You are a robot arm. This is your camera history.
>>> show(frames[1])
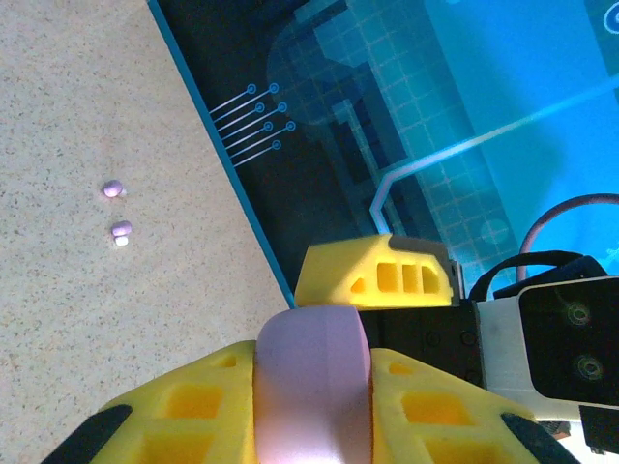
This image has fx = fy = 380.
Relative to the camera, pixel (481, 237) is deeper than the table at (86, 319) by 303 mm.
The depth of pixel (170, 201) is 499 mm.
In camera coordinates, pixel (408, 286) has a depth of 138 mm.
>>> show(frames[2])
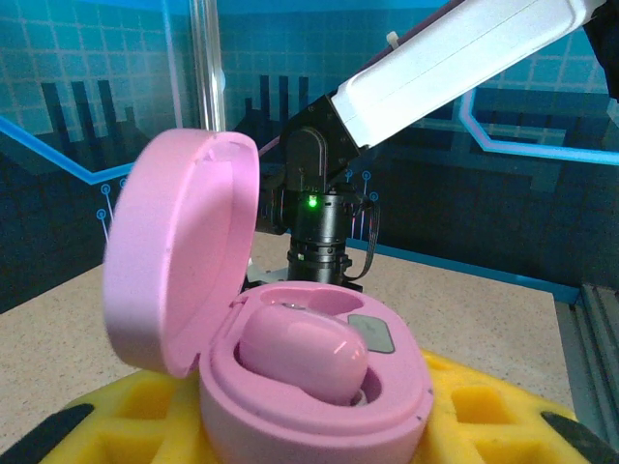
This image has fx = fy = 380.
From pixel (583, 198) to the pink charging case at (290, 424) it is 671 mm.
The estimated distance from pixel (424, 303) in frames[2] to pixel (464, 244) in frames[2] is 180 mm.
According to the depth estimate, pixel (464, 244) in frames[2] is 673 mm from the camera.
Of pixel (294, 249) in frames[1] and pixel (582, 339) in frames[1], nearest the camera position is pixel (582, 339) in frames[1].
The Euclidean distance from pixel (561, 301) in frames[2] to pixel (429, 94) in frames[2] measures 500 mm.
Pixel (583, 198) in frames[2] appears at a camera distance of 566 mm.
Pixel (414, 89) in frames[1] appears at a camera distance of 612 mm.
